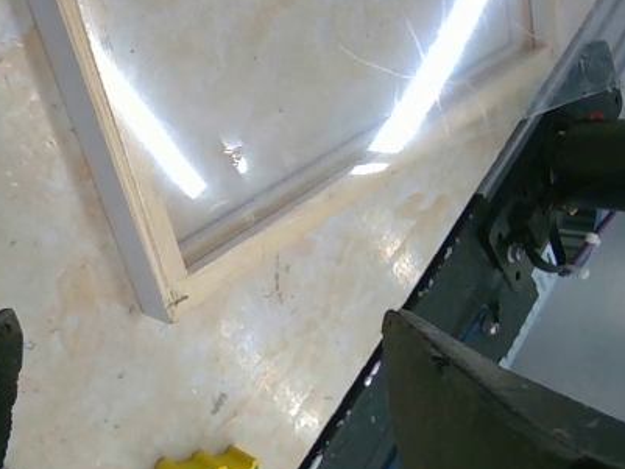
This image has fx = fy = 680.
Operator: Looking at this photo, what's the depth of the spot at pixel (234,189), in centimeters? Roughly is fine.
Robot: 31 centimeters
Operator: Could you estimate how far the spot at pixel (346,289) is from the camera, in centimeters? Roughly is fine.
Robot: 38 centimeters
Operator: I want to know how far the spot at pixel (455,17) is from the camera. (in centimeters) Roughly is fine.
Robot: 42 centimeters
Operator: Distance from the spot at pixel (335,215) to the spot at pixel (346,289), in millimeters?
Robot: 43 millimeters
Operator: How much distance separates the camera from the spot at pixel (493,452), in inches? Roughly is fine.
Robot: 4 inches
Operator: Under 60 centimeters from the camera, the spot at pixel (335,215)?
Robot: Yep
